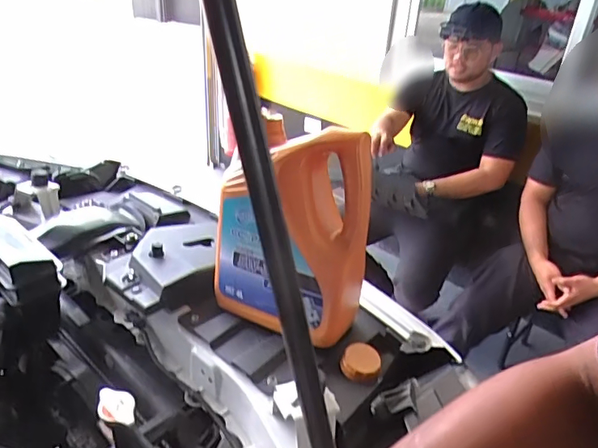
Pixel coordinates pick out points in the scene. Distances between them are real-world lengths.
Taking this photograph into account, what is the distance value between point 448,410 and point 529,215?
4.566 feet

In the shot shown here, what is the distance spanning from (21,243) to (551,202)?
4.963 ft

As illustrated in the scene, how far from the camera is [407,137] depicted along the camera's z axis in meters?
1.95

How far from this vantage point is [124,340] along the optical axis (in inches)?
31.99

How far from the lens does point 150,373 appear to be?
0.75m

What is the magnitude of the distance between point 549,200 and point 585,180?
0.13m

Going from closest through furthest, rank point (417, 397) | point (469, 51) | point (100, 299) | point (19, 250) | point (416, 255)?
1. point (417, 397)
2. point (19, 250)
3. point (100, 299)
4. point (469, 51)
5. point (416, 255)

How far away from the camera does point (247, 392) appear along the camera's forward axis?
0.61 meters

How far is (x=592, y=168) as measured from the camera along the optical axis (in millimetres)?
1653

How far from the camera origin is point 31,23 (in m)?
0.92

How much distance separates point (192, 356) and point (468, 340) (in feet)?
3.76

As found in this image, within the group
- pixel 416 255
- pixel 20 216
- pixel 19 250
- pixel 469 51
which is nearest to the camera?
pixel 19 250

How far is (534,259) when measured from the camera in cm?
151.5

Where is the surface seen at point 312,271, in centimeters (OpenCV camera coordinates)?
(1.7, 6.0, 62.6)

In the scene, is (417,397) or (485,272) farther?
(485,272)

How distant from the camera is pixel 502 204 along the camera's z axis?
175.1cm

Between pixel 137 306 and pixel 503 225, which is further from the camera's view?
pixel 503 225

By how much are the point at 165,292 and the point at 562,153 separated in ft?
4.76

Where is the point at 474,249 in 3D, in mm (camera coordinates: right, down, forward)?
(640, 93, 1819)

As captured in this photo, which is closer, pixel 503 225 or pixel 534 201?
pixel 534 201

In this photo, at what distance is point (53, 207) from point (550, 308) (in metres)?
1.35

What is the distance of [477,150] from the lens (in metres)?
1.70

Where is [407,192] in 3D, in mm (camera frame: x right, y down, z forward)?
(364, -107, 1669)
